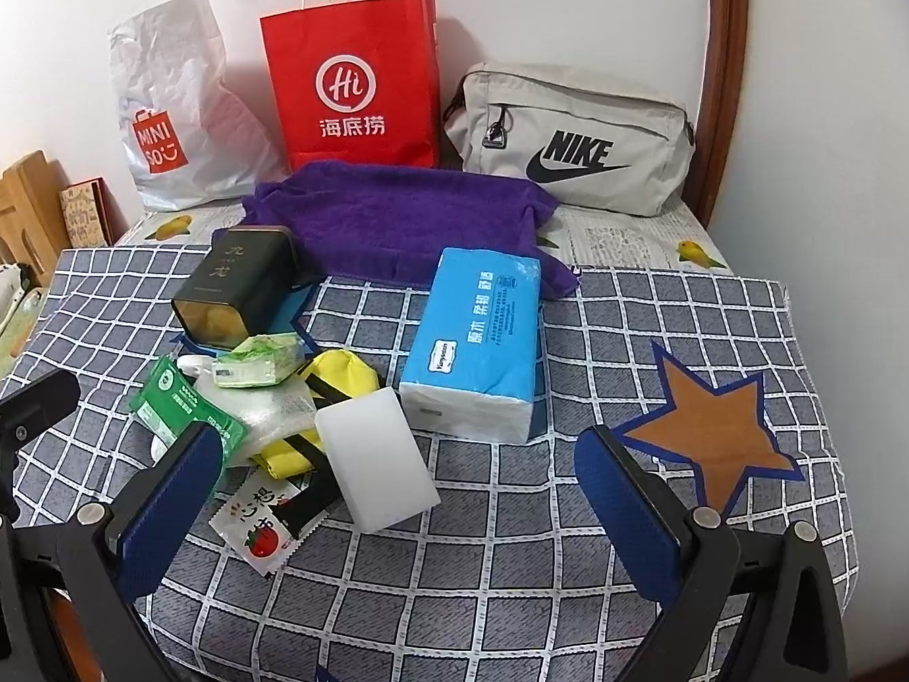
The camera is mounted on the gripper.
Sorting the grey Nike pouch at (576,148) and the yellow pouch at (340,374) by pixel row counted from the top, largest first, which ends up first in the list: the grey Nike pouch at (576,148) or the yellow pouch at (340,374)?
The yellow pouch.
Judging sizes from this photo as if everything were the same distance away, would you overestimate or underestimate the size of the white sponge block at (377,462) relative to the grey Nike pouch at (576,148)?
Overestimate.
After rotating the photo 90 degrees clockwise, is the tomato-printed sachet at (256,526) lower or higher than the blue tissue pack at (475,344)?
Higher.
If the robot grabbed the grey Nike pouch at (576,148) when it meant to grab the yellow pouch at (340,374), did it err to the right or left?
Right.
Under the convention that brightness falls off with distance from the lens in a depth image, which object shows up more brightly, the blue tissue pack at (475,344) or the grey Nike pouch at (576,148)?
The blue tissue pack.
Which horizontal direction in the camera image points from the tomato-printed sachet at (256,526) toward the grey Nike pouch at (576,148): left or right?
Right.
